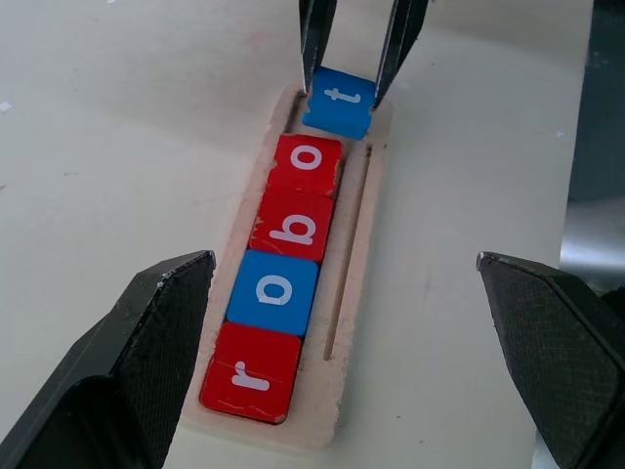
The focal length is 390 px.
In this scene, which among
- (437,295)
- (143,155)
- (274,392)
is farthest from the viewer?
(143,155)

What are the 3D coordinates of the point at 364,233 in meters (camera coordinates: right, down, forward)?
(0.023, -0.001, 0.171)

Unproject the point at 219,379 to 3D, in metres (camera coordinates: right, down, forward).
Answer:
(-0.033, 0.051, 0.137)

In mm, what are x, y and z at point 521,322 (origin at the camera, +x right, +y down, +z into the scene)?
(45, 19, 82)

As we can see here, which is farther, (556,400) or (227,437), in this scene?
(227,437)

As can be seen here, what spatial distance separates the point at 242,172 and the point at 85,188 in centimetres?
7.4

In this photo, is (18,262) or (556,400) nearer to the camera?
(556,400)

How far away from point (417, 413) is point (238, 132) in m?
0.153

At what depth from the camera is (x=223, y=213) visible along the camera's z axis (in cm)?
17.9

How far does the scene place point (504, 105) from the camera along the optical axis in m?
0.210

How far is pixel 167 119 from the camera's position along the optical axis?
200mm

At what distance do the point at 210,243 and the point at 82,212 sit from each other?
6.2cm

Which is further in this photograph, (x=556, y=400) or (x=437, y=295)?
(x=437, y=295)

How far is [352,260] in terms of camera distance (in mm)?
164

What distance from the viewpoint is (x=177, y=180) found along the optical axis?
0.608ft

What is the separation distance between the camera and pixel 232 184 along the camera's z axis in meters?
0.185

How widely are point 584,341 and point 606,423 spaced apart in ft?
0.041

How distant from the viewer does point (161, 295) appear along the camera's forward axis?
7.1 centimetres

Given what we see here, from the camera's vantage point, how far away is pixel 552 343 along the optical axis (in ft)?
0.234

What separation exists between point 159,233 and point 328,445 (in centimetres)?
11.3

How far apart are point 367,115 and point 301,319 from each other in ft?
0.312

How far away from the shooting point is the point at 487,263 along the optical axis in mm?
96

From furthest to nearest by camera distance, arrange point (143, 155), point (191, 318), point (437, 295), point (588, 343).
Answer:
point (143, 155) → point (437, 295) → point (191, 318) → point (588, 343)
